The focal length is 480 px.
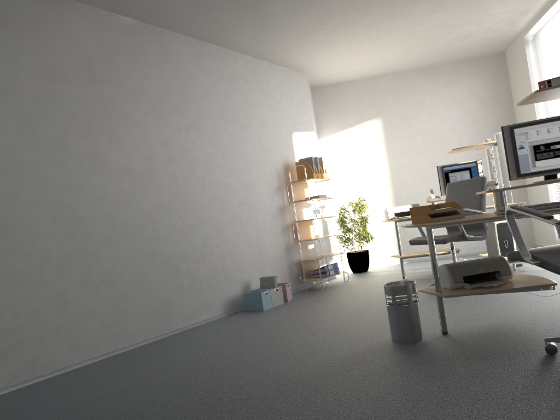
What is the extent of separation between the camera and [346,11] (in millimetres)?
5106

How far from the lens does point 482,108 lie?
7.43 metres

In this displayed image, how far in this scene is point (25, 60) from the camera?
3.71 metres

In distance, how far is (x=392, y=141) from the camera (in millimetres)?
7641

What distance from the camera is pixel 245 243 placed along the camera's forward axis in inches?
216

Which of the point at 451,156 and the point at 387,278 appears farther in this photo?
the point at 451,156

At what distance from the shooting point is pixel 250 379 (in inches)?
110

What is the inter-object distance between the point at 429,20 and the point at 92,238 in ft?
14.6

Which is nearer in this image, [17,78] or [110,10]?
[17,78]

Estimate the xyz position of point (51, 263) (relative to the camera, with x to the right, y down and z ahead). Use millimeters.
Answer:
(-1724, 402, 3653)

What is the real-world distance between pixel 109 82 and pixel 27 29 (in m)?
0.75

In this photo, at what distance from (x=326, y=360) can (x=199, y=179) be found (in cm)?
266

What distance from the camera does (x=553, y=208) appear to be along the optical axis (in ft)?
8.93

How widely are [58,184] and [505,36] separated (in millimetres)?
6022

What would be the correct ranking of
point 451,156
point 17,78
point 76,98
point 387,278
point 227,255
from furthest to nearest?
1. point 451,156
2. point 387,278
3. point 227,255
4. point 76,98
5. point 17,78

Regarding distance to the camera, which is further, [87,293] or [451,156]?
[451,156]

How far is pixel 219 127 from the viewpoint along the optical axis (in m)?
5.38

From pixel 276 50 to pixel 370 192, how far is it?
9.30 feet

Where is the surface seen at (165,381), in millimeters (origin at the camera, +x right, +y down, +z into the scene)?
(-701, 1057, 2981)

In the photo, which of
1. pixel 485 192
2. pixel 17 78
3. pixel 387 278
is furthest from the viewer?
pixel 387 278

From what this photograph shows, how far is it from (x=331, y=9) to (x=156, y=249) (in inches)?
118

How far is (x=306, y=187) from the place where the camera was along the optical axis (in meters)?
6.55

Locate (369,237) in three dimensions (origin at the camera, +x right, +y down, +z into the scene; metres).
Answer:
(1.34, 0.41, 7.26)
